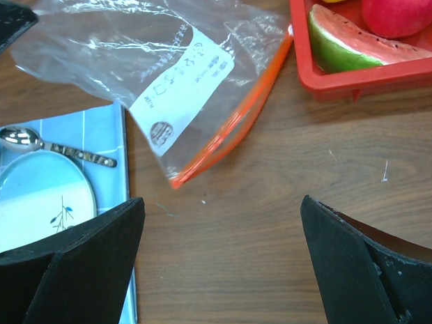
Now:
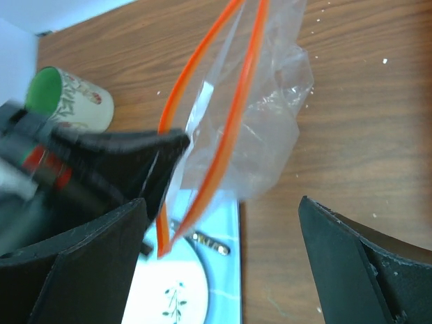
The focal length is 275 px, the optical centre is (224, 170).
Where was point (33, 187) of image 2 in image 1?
out of view
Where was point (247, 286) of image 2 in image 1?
[136, 196]
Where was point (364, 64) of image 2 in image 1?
out of view
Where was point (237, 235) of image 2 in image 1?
[123, 144]
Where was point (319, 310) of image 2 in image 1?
[204, 202]
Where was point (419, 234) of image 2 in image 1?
[284, 110]
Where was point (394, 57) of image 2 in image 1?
out of view
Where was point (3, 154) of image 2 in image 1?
out of view
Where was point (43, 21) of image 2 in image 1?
out of view
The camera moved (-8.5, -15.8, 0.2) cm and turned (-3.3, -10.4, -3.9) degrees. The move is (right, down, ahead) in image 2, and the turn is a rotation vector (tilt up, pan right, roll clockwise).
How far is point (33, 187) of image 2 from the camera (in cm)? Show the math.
Same point in image 1: out of view, so can't triangulate
Depth by eye ~ 11.3 cm
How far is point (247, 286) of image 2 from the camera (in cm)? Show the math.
Same point in image 1: (136, 196)
Lens distortion: small
Corrected for the turn = (136, 196) rotated by (3.3, 10.4, 3.9) degrees = (188, 175)
Disparity in y = 175 - 286 = -111 px
Pixels from centre = 175 - 170 = 5 px
Depth = (focal length * move down - pixels from centre * move ahead) / disparity = (275 * (-15.8) - 5 * 0.2) / (-111) = (-4345 - 1) / (-111) = -4346 / (-111) = 39.2 cm
